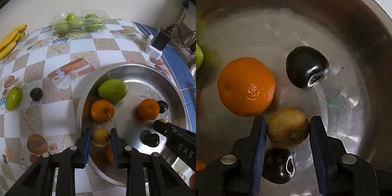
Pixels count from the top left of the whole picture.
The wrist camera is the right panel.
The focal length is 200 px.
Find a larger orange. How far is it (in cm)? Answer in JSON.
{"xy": [246, 87], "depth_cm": 11.9}
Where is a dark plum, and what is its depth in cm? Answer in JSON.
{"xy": [278, 165], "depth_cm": 12.0}
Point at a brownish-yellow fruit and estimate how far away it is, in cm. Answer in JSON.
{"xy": [287, 124], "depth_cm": 11.6}
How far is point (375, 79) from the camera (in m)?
0.13
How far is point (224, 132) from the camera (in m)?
0.15
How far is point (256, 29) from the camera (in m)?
0.16
